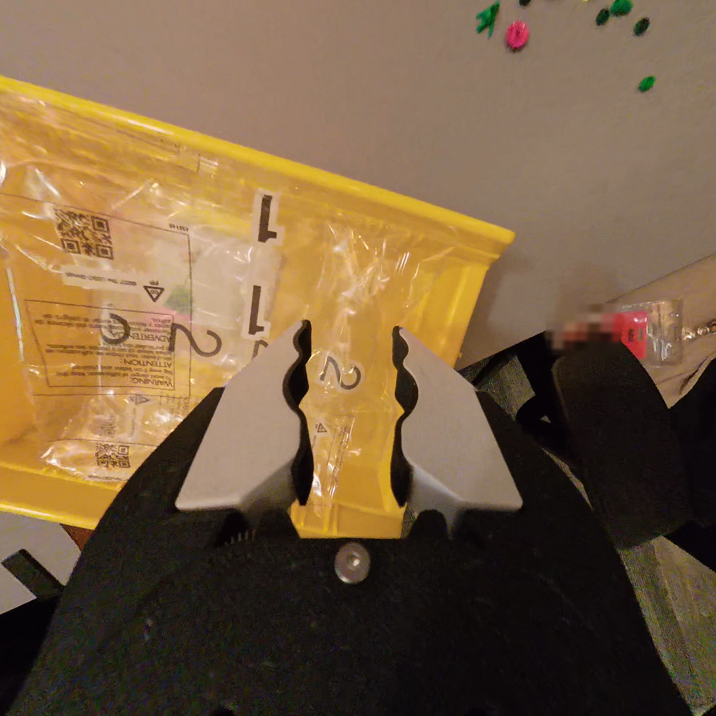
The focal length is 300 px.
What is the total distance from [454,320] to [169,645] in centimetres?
19.7

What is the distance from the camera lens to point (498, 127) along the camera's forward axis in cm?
22.3

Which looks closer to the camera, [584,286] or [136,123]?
[136,123]

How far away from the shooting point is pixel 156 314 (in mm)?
203

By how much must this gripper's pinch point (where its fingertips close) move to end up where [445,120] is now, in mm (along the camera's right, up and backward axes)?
(65, 160, -69)

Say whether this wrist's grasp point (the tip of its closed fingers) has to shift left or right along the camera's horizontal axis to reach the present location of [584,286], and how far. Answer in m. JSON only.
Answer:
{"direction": "right", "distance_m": 0.188}

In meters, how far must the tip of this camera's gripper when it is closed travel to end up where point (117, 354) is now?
0.173

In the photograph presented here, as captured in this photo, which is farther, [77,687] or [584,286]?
[584,286]

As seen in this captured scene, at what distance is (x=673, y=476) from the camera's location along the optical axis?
29.4cm

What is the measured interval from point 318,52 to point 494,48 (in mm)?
124

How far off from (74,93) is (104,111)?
0.490 ft

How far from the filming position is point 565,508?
6.2cm

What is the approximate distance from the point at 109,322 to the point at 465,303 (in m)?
0.237

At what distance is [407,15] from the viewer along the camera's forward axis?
206mm

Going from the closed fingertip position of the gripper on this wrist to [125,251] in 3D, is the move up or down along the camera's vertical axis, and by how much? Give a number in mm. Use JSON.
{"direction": "up", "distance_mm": 52}

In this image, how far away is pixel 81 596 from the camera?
49 millimetres

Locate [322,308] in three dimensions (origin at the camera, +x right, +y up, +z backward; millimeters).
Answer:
(-26, 35, -216)

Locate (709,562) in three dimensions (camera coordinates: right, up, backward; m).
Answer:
(0.391, -0.228, -0.334)

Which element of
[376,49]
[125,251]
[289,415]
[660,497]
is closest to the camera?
[289,415]

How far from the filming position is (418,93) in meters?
0.217

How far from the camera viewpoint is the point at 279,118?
0.219 meters

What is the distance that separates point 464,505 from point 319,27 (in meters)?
0.300

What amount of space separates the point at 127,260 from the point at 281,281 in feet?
0.312

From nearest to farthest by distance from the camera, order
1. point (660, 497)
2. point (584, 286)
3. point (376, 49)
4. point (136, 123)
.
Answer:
point (136, 123)
point (376, 49)
point (584, 286)
point (660, 497)

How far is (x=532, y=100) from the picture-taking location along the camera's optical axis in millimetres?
219

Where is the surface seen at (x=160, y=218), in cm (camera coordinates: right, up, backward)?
(-12.1, 8.6, -18.4)
